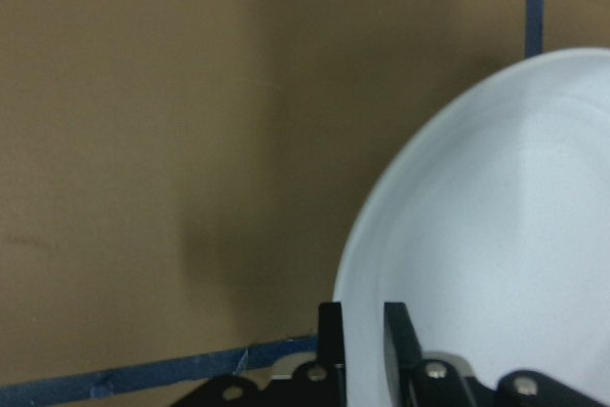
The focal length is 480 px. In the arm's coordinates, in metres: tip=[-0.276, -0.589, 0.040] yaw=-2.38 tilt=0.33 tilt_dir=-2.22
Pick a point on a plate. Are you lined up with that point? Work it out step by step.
Plate: at (503, 225)
Spot straight below the gripper: (339, 309)
Offset right in the image ≈ 0.081 m
Offset up in the image ≈ 0.026 m
Image right, in the arm's axes = (cos(yaw), sin(yaw)) = (cos(-2.38), sin(-2.38)) = (-0.724, -0.690)
Image up, in the arm's axes = (-sin(yaw), cos(yaw)) = (0.690, -0.724)
Move = offset right · image right + offset up · image up = 0.081 · (-0.724, -0.690) + 0.026 · (0.690, -0.724) = (-0.041, -0.075) m
Goal = tip + move = (-0.276, -0.589) + (-0.041, -0.075) = (-0.317, -0.664) m
Length of the move = √((-0.041)² + (-0.075)²) = 0.085 m
Lined up (within 0.02 m)? 0.085 ≥ 0.02, so no
